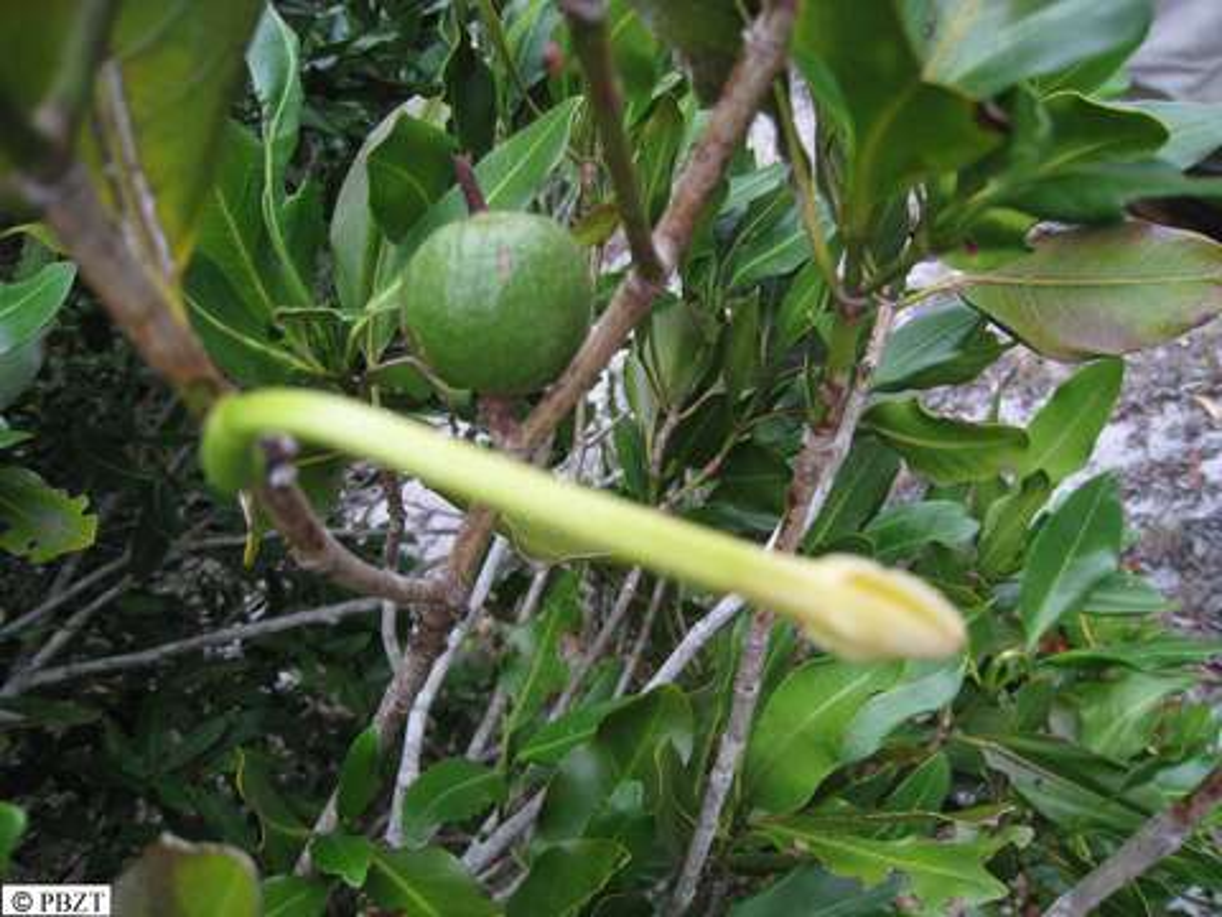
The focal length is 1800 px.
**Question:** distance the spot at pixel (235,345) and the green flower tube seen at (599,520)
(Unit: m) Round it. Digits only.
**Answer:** 0.23

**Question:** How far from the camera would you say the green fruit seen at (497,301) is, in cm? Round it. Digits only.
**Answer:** 35

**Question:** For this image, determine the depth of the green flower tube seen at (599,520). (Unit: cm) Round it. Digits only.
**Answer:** 23

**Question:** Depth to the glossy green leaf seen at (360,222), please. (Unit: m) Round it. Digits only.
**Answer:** 0.46

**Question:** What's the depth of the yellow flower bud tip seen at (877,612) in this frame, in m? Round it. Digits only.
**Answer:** 0.24

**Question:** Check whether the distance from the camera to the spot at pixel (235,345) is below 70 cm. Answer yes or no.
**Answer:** yes

